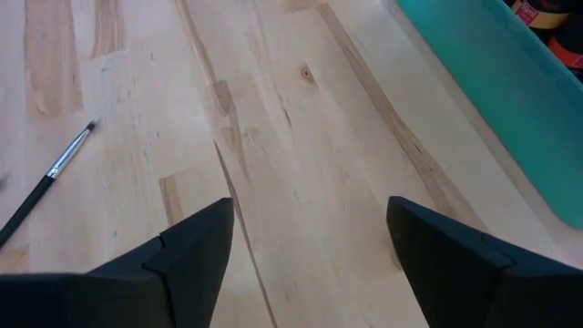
Relative to my gripper, is the thin paintbrush seen at (57,168) on the left or the right?

Left.

How far must the jaws travel forward to reach the level of the thin paintbrush seen at (57,168)?

About 94 mm.

